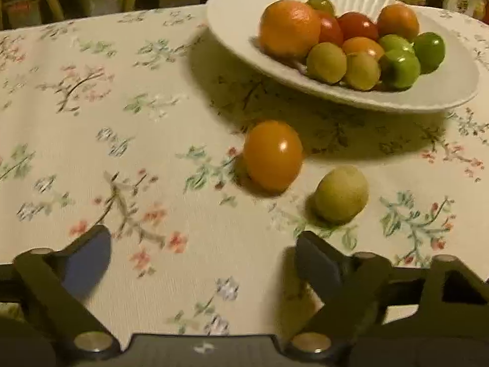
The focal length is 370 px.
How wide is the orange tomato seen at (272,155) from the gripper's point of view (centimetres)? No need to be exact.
Around 3 centimetres across.
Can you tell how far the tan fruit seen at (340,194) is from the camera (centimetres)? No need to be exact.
Its depth is about 16 centimetres.
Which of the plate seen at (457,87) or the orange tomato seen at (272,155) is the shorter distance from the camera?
The orange tomato is nearer the lens.
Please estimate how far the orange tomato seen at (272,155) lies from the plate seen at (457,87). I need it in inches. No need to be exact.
Roughly 6 inches.
